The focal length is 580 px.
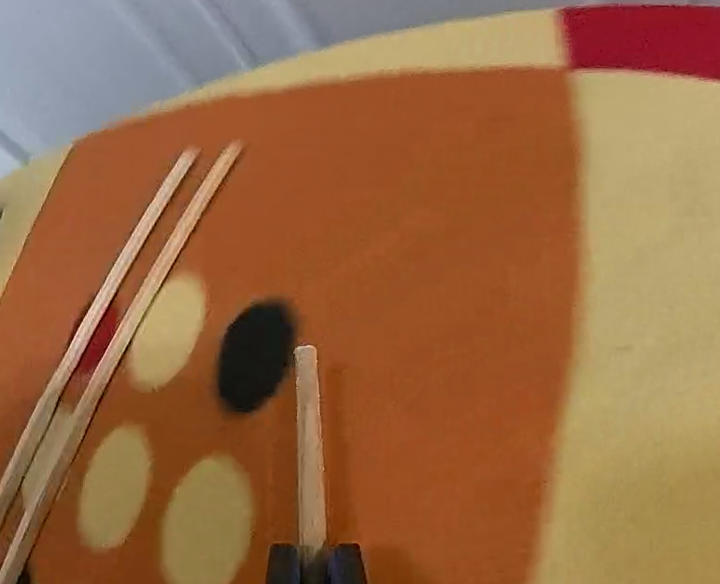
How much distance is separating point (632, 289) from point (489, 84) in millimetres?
94

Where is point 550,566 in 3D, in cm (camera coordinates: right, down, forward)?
(4.2, 5.6, 10.8)

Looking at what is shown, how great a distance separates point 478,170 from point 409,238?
0.103 feet

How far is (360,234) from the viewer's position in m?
0.176

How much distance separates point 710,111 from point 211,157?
0.613 feet

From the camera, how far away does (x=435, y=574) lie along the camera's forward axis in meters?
0.116

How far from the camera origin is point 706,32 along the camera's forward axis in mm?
171

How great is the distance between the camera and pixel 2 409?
207 mm

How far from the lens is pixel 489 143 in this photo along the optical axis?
0.579 feet

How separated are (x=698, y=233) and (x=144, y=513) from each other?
176mm

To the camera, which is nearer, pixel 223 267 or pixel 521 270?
pixel 521 270

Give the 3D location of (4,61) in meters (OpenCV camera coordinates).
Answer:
(-0.441, -0.330, 0.606)

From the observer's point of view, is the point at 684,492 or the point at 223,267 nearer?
the point at 684,492

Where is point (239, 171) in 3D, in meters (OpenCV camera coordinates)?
(-0.045, -0.048, 0.216)

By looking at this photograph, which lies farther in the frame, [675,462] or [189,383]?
[189,383]

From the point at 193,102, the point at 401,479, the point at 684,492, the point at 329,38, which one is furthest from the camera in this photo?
the point at 329,38

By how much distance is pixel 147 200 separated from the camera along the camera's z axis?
0.234 metres

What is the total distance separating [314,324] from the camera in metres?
0.165

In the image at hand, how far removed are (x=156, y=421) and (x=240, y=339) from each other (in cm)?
3.8

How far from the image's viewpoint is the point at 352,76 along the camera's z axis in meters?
0.222

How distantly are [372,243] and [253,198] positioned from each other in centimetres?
5.6

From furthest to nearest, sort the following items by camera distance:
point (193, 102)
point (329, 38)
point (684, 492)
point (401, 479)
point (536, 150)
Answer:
point (329, 38) > point (193, 102) > point (536, 150) > point (401, 479) > point (684, 492)

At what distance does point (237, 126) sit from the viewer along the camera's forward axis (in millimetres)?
234
